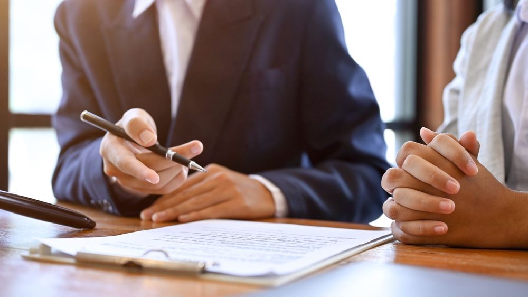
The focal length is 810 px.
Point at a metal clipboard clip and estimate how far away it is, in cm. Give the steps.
Position in the image: (145, 262)
Edge pixels: (75, 257), (211, 266)
Size in the image = √((211 − 75)² + (266 − 257)²) = 136 px
True size ≈ 10.4 cm
Distance = focal length × true size / size in the image = 810 × 10.4 / 136 = 61.9 cm
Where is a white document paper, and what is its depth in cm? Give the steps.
Position in the image: (228, 246)
Edge pixels: (41, 241), (387, 233)
Size in the image = √((387 − 41)² + (241 − 233)²) = 346 px
True size ≈ 29.7 cm
Distance = focal length × true size / size in the image = 810 × 29.7 / 346 = 69.5 cm
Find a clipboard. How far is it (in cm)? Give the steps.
Position in the image: (188, 266)
Edge pixels: (21, 255), (391, 239)
Size in the image = √((391 − 21)² + (255 − 239)²) = 370 px
True size ≈ 28.3 cm
Distance = focal length × true size / size in the image = 810 × 28.3 / 370 = 62.0 cm
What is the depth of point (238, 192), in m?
0.933
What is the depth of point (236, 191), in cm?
93.2
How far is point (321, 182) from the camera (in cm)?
100.9
